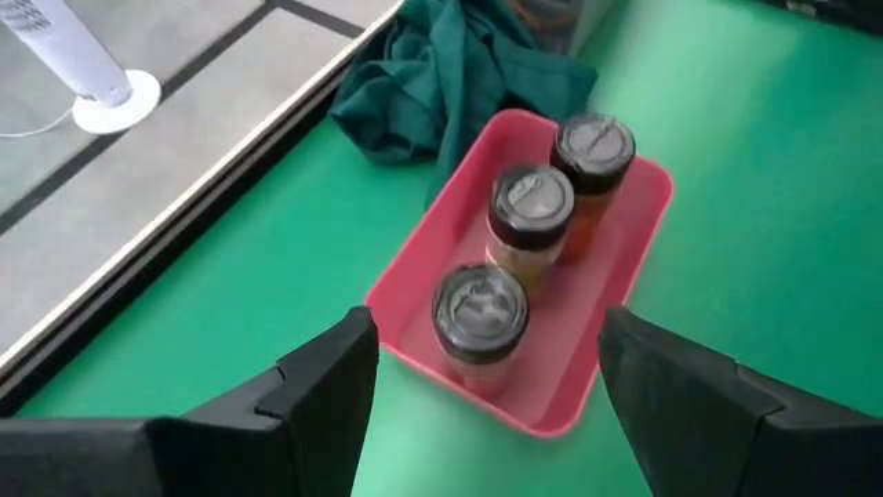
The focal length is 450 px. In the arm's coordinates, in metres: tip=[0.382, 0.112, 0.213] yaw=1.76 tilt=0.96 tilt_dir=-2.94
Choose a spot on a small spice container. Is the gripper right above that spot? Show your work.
Small spice container: pixel (479, 301)
Spot straight below the gripper: (469, 468)
Gap right in the image: about 0.003 m
Gap up in the image: about 0.051 m
Image right, in the arm's axes = (cos(yaw), sin(yaw)) = (cos(1.76), sin(1.76)) = (-0.188, 0.982)
Image up, in the arm's axes = (-sin(yaw), cos(yaw)) = (-0.982, -0.188)
Move = gap right * image right + gap up * image up = 0.003 * (-0.188, 0.982) + 0.051 * (-0.982, -0.188) = (-0.051, -0.007) m
Goal = tip + move = (0.382, 0.112) + (-0.051, -0.007) = (0.331, 0.105) m
Distance to move = sqrt((-0.051)^2 + (-0.007)^2) = 0.051 m
Lined up (within 0.02 m)? 0.051 >= 0.02, so no
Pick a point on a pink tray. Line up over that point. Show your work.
Pink tray: pixel (541, 402)
Spot straight below the gripper: (469, 468)
Gap right in the image: about 0.046 m
Gap up in the image: about 0.037 m
Image right, in the arm's axes = (cos(yaw), sin(yaw)) = (cos(1.76), sin(1.76)) = (-0.188, 0.982)
Image up, in the arm's axes = (-sin(yaw), cos(yaw)) = (-0.982, -0.188)
Move = gap right * image right + gap up * image up = 0.046 * (-0.188, 0.982) + 0.037 * (-0.982, -0.188) = (-0.045, 0.038) m
Goal = tip + move = (0.382, 0.112) + (-0.045, 0.038) = (0.337, 0.150) m
Distance to move = sqrt((-0.045)^2 + 0.038^2) = 0.059 m
Lined up already (within 0.02 m)? 0.059 >= 0.02, so no
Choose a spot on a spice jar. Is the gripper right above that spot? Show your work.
Spice jar: pixel (531, 193)
Spot straight below the gripper: (469, 468)
Gap right in the image: about 0.032 m
Gap up in the image: about 0.109 m
Image right, in the arm's axes = (cos(yaw), sin(yaw)) = (cos(1.76), sin(1.76)) = (-0.188, 0.982)
Image up, in the arm's axes = (-sin(yaw), cos(yaw)) = (-0.982, -0.188)
Move = gap right * image right + gap up * image up = 0.032 * (-0.188, 0.982) + 0.109 * (-0.982, -0.188) = (-0.113, 0.011) m
Goal = tip + move = (0.382, 0.112) + (-0.113, 0.011) = (0.269, 0.123) m
Distance to move = sqrt((-0.113)^2 + 0.011^2) = 0.114 m
Lined up (within 0.02 m)? 0.114 >= 0.02, so no
